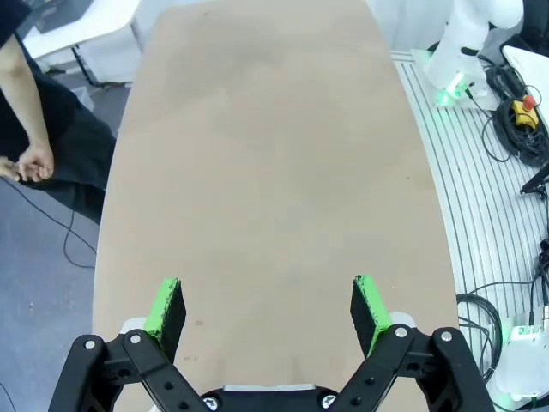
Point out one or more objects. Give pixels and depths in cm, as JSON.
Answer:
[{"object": "floor", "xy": [43, 292], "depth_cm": 115.2}]

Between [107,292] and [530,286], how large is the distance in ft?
3.122

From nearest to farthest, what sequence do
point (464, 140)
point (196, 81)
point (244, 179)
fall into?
point (244, 179) → point (196, 81) → point (464, 140)

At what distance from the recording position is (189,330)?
426mm

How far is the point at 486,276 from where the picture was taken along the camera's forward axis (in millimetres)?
605

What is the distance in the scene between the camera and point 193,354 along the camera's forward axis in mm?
412

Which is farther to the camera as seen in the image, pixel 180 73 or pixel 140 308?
pixel 180 73

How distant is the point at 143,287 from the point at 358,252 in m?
0.340

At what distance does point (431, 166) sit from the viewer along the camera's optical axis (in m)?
0.715

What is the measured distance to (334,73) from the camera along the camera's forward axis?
0.606m

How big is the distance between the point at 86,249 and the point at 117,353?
1407mm

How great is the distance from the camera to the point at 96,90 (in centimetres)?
174.1

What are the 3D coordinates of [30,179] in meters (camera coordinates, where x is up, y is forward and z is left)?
(0.088, 0.700, 0.704)

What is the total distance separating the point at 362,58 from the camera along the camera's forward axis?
62.5 centimetres

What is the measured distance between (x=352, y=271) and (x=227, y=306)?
19.5 centimetres

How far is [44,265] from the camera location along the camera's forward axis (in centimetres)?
120.1

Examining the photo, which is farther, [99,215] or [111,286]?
[99,215]

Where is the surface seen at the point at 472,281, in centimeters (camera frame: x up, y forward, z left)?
(-16.2, 60.2, -45.4)
